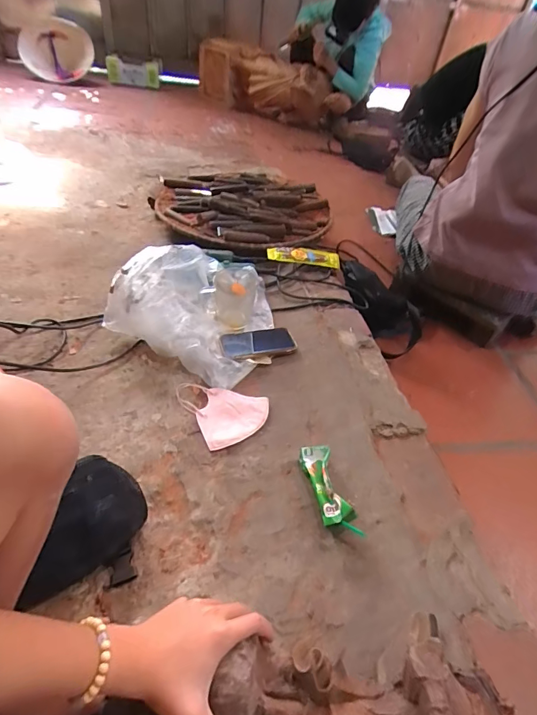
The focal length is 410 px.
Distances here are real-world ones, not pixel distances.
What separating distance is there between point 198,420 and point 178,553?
204 millimetres

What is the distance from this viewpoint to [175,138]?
5.641ft

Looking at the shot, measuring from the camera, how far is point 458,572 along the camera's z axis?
0.506m

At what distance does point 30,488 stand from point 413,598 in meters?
0.451

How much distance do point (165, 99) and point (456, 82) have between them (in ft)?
3.901

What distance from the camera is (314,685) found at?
321 millimetres

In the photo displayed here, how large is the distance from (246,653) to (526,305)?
868 millimetres

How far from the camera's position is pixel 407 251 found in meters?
0.992

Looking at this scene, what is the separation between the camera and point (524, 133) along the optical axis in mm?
708

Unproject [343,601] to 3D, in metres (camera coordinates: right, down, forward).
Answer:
(0.090, 0.294, 0.488)

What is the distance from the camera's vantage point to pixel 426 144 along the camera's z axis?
1.505m

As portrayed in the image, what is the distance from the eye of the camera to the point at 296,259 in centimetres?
96.2

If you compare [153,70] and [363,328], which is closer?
[363,328]

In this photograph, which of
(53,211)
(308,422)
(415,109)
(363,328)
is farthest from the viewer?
(415,109)

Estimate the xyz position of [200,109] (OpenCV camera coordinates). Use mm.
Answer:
(-321, -1175, 1923)

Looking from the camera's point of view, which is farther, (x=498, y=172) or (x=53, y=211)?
(x=53, y=211)

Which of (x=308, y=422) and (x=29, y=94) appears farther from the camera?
(x=29, y=94)

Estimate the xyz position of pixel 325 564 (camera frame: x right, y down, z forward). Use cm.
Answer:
(7.3, 26.4, 51.7)

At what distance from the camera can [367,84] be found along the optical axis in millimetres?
1775

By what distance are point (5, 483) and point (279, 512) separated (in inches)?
15.55

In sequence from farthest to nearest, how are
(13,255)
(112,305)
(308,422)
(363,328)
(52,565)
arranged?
1. (13,255)
2. (363,328)
3. (112,305)
4. (308,422)
5. (52,565)

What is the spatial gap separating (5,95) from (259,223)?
1.281 meters

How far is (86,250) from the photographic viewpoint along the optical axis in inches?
39.72
